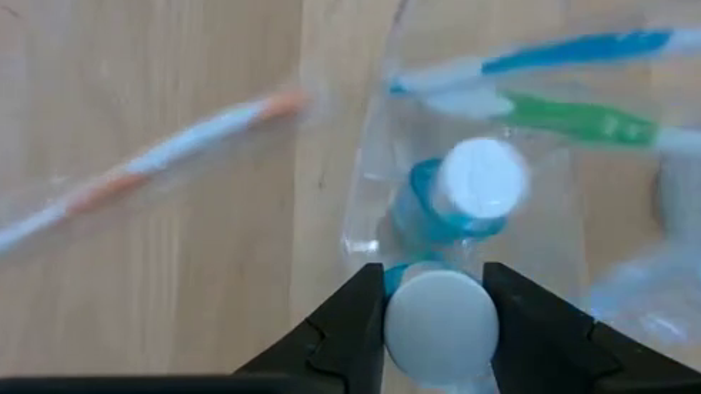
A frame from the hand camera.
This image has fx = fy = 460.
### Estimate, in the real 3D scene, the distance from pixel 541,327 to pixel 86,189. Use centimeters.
20 centimeters

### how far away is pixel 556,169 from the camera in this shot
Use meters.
0.22 meters

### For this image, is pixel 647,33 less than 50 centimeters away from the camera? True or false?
true

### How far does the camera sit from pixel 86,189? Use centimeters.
21 centimeters

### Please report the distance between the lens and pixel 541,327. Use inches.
3 inches

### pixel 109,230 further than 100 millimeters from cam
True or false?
true

